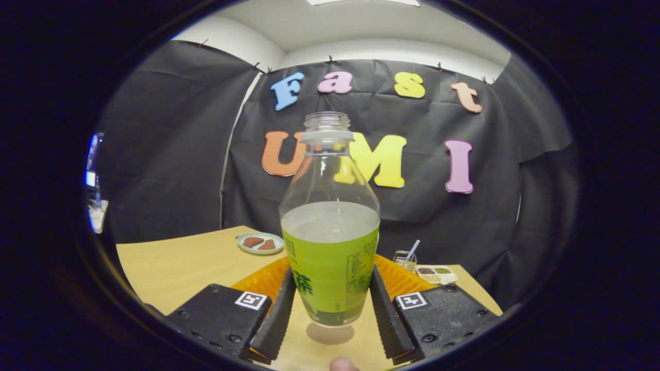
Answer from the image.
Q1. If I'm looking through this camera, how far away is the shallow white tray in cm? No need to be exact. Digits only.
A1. 44

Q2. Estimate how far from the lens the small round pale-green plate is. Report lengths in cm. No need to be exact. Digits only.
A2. 65

